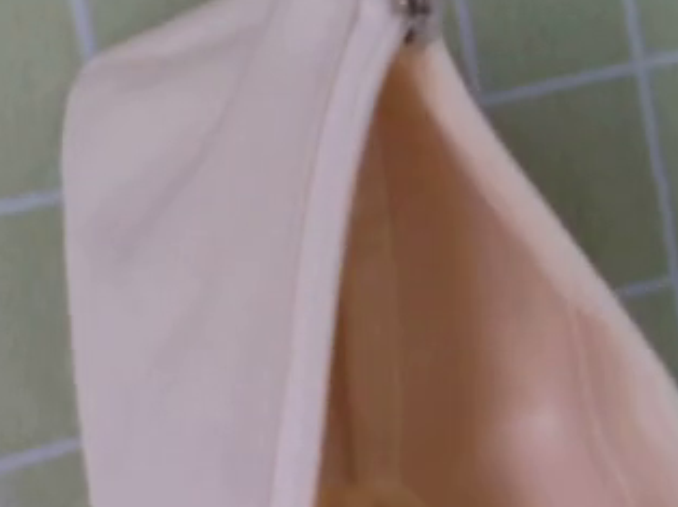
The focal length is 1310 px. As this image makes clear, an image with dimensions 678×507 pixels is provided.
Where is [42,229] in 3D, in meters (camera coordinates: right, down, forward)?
(-0.058, -0.005, 0.255)

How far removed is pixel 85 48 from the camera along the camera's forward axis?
0.851ft

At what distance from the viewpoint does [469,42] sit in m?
0.289

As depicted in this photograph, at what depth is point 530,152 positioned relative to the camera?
0.293 m

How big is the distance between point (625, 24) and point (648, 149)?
0.094ft

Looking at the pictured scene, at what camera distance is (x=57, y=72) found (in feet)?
0.845

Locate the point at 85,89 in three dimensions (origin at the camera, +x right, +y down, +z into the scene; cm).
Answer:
(-4.9, -3.2, 25.5)

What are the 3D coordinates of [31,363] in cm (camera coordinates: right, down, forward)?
(-6.0, 2.2, 25.4)

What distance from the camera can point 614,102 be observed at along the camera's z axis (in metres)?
0.301

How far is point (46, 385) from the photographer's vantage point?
0.836ft

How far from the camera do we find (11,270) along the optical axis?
25.3 cm

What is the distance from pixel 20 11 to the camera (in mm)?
255

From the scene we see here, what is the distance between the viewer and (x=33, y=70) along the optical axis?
25.6 centimetres

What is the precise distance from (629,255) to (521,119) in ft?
0.133
